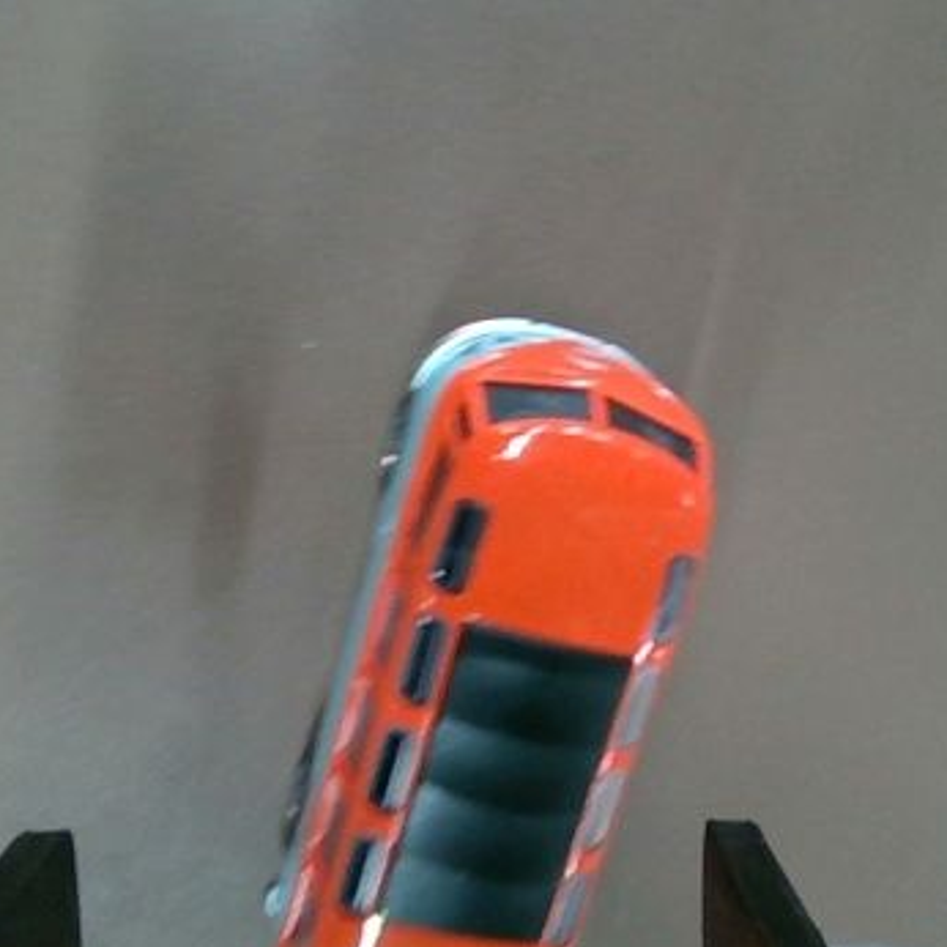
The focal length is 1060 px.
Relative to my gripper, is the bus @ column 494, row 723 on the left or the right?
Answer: Going by the photo, right.
